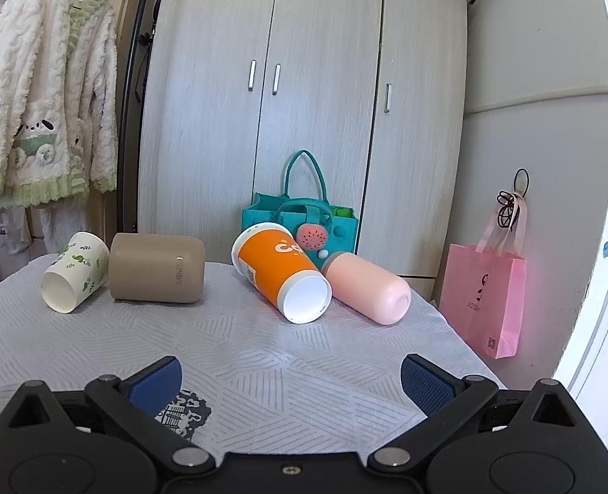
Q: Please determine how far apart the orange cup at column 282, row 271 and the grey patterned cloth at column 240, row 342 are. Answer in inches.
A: 3.7 inches.
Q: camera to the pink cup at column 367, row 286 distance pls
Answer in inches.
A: 15.2 inches.
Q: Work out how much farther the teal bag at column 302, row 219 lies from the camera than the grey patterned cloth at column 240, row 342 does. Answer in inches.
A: 21.3 inches.
